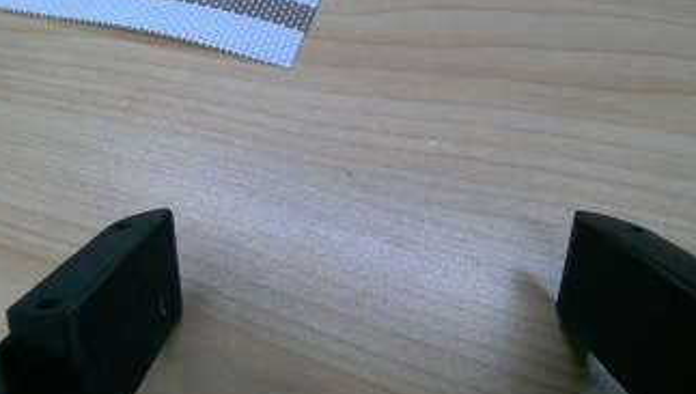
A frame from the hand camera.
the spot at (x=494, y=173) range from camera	12.0cm
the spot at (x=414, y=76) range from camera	13.5cm
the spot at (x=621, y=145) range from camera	12.6cm
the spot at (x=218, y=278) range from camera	10.4cm
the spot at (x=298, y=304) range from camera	10.2cm
